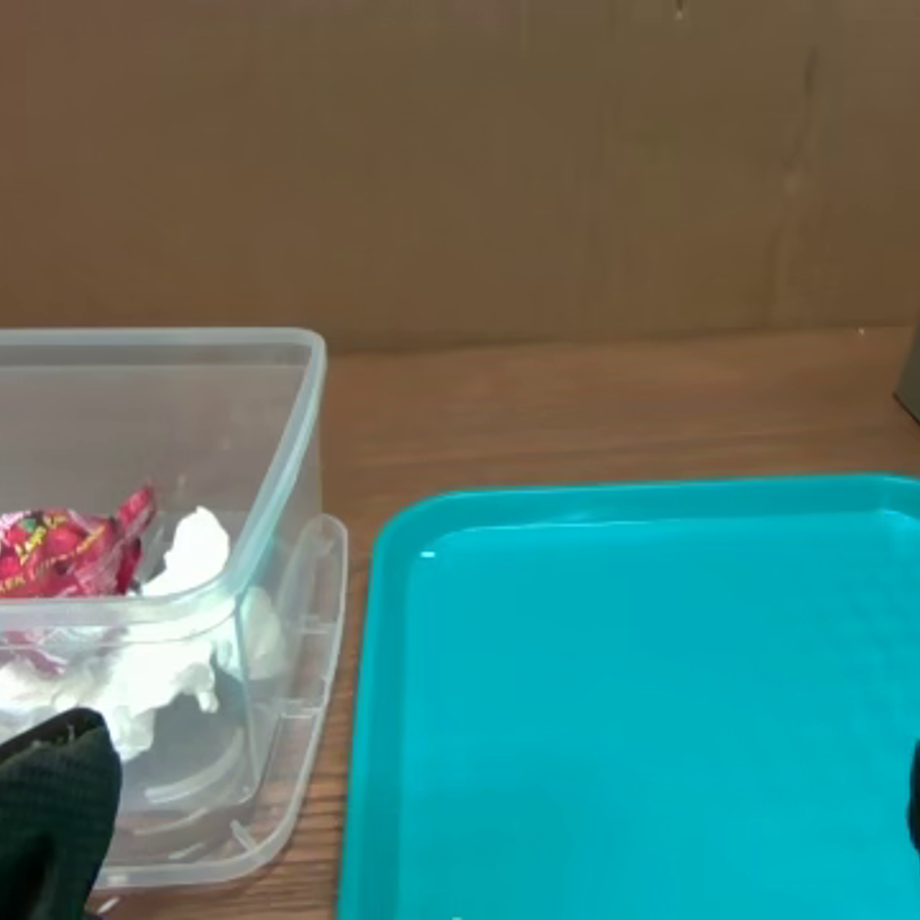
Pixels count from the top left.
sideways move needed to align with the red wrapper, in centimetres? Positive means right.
-16.3
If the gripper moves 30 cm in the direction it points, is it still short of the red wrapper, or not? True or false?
false
